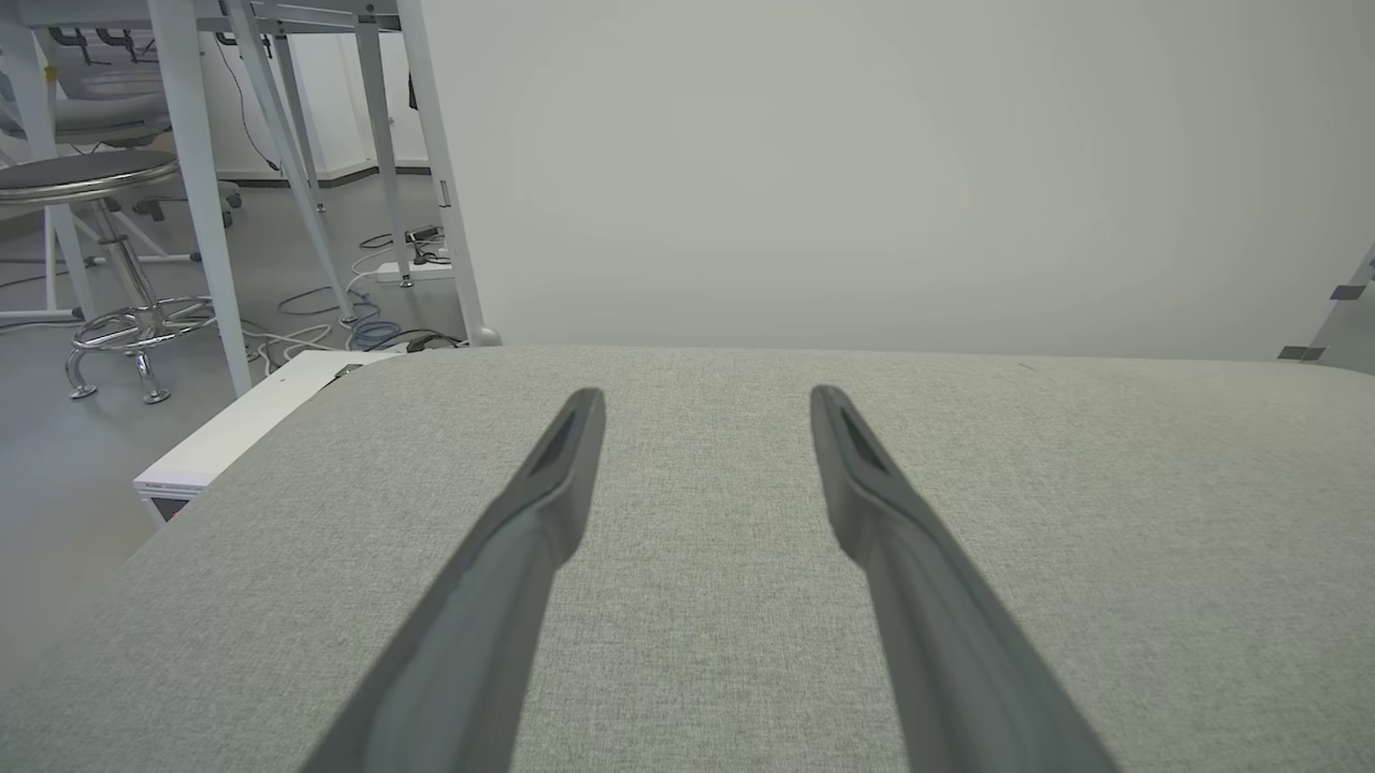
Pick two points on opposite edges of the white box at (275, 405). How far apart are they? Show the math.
Real size ≈ 35.0 cm
Opposite edges: (143, 498), (355, 351)
Size in the image = sqrt((355 - 143)^2 + (498 - 351)^2) = 258 px
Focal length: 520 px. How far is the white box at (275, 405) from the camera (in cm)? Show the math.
Depth = focal length * real size / size in the image = 520 * 35.0 / 258 = 70.5 cm
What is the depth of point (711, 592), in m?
0.260
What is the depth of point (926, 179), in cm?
61.6
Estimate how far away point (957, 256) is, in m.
0.662
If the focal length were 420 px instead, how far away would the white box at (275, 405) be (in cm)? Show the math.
Depth = focal length * real size / size in the image = 420 * 35.0 / 258 = 57.0 cm
